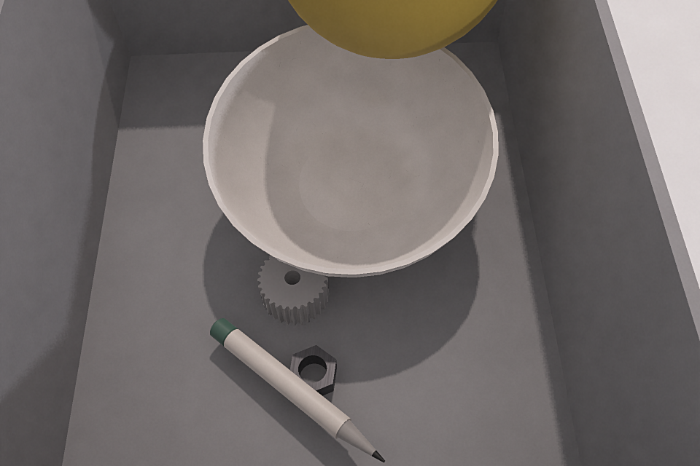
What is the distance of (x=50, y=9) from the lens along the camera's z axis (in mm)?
411

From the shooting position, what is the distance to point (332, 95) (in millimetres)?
483

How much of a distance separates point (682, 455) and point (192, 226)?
0.324 metres

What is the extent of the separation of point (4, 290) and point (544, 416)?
0.967ft

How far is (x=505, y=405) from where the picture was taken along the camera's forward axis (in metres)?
0.415

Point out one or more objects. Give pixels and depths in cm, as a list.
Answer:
- nut (319, 359): 42.1 cm
- marker (291, 386): 39.6 cm

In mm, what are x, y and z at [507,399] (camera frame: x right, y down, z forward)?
(91, 97, 416)

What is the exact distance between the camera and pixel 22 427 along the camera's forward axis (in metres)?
0.355

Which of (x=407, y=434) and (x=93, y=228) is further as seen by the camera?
(x=93, y=228)

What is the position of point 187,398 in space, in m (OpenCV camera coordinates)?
(-0.095, 0.097, 0.420)

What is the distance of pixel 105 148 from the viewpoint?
1.625 feet

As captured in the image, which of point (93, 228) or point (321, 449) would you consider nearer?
point (321, 449)

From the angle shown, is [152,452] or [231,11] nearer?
[152,452]

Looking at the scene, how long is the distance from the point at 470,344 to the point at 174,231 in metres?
0.207

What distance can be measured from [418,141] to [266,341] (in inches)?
6.44

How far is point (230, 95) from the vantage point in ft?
1.444

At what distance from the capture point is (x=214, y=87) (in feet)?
1.791

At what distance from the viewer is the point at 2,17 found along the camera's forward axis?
352 mm
